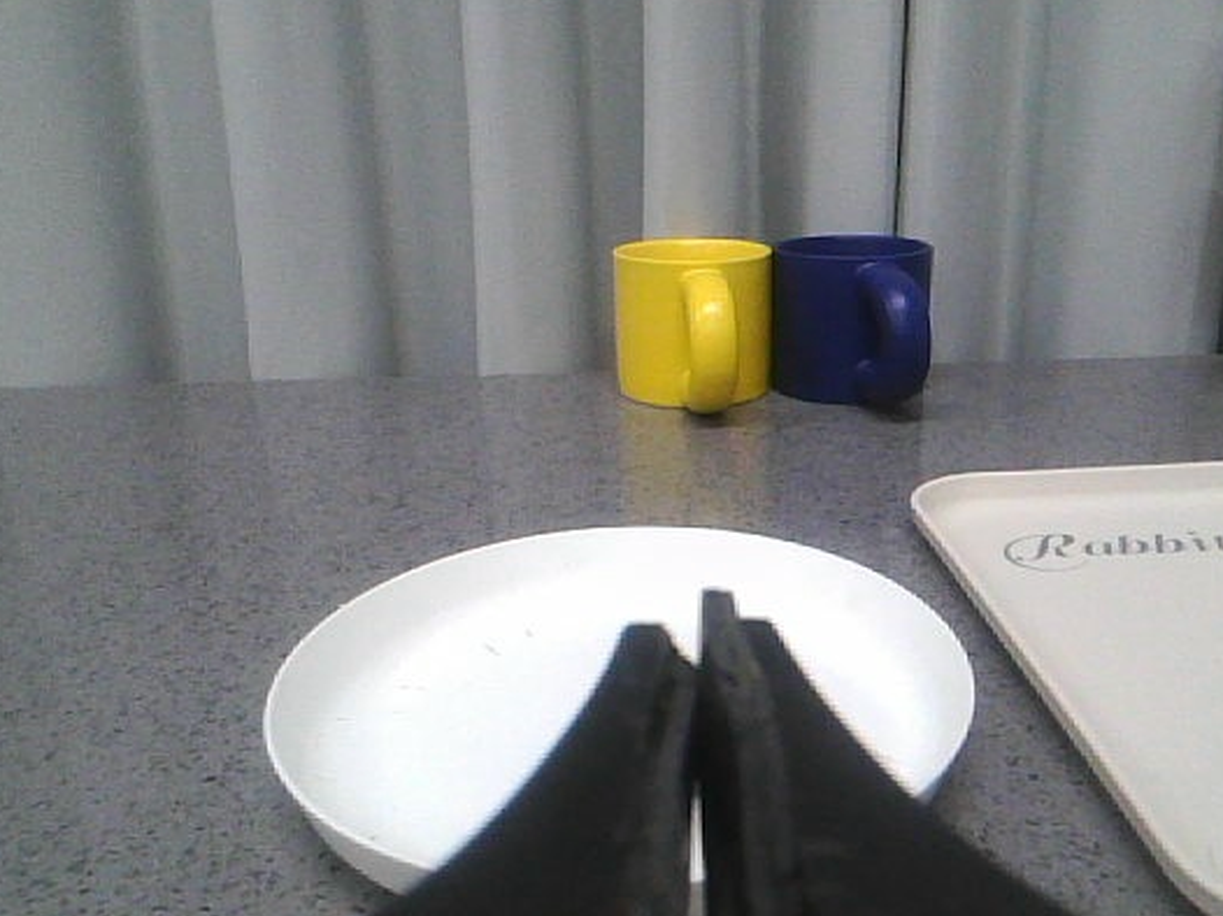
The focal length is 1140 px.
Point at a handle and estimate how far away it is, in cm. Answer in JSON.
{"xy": [893, 373], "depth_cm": 57.6}
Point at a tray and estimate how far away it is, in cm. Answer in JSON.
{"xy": [1219, 621], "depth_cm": 36.1}
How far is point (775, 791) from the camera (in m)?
0.084
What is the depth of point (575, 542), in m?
0.399
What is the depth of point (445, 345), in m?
0.717
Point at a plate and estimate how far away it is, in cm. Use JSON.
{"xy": [415, 710], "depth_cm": 32.4}
